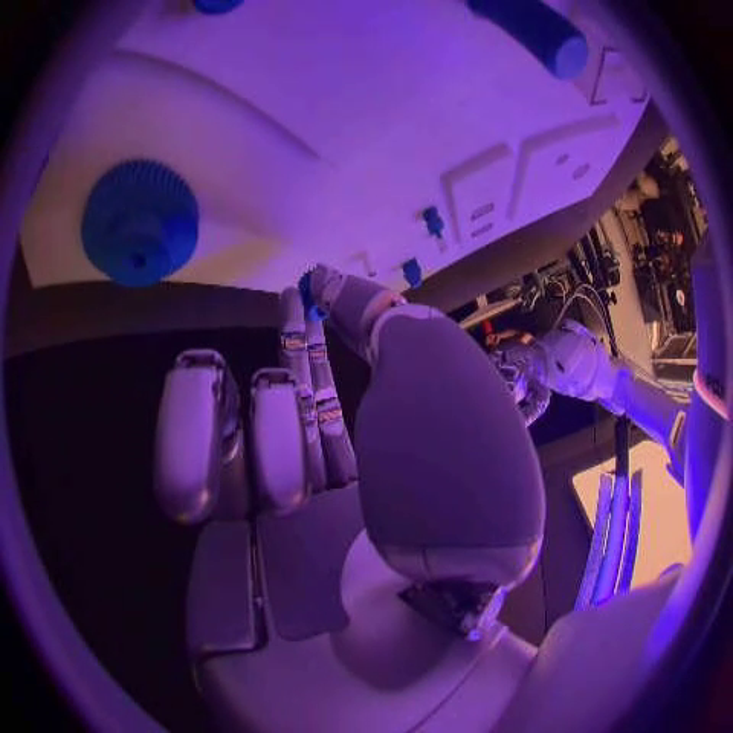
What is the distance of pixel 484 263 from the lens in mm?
304

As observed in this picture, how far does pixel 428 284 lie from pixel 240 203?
0.297 meters

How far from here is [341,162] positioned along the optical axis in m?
0.084

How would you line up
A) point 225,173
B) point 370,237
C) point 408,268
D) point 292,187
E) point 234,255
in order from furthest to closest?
point 408,268 → point 370,237 → point 234,255 → point 292,187 → point 225,173

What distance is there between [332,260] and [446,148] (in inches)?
4.54

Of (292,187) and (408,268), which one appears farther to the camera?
(408,268)

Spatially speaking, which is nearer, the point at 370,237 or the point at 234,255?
the point at 234,255

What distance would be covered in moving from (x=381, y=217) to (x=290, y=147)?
86 mm

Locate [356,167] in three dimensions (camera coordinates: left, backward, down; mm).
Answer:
(2, -90, -85)

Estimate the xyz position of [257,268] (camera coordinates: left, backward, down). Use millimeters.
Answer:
(79, -141, -61)

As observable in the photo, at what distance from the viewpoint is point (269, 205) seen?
94mm

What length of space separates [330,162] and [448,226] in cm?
14.0

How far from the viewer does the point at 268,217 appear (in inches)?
4.02

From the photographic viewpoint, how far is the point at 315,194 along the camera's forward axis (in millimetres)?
101

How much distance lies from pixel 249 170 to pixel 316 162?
0.106 feet

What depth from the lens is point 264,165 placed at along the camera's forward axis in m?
0.071

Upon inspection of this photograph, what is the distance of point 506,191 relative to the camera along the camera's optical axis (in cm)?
12.7

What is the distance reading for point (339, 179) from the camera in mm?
96

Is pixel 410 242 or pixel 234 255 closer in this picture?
pixel 234 255

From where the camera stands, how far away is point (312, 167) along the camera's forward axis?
0.082 metres

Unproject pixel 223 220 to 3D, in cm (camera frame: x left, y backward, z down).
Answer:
(7.5, -8.8, -6.4)

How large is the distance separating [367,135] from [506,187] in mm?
135

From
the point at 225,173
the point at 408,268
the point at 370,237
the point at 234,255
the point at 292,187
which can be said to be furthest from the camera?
the point at 408,268
